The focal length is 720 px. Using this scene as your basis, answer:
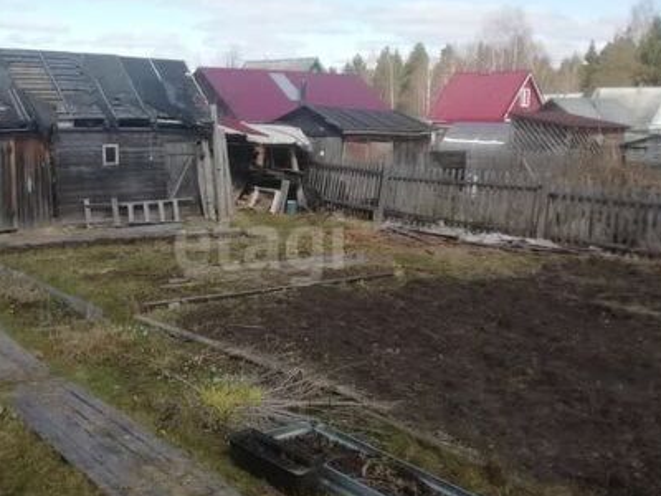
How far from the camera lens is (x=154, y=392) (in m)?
5.74

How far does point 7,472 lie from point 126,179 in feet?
39.1

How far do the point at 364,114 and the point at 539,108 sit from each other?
22871 millimetres

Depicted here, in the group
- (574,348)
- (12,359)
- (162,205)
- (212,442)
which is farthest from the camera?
(162,205)

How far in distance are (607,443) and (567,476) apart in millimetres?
681

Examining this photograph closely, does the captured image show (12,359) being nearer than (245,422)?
No

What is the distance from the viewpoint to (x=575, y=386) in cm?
631

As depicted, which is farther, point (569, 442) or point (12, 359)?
point (12, 359)

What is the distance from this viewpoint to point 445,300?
9404 mm

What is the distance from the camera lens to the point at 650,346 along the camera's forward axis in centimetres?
767

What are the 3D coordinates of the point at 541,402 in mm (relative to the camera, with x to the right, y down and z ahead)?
(1651, 1221, 5879)

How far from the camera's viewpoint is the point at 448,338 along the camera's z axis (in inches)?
301

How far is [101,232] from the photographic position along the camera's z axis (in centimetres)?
1416

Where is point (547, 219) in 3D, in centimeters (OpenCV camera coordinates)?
(402, -54, 1390)

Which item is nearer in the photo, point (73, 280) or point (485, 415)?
point (485, 415)

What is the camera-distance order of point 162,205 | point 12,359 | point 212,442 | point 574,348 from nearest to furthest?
point 212,442, point 12,359, point 574,348, point 162,205

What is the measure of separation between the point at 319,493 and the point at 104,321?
4.16m

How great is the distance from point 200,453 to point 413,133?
63.2 ft

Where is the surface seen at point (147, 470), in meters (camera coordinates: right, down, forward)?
(-1.13, 1.38, 4.38)

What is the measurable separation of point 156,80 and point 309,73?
14073mm

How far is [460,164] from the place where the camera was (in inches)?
861

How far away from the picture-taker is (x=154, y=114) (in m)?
15.9

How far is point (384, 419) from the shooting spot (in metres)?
5.35
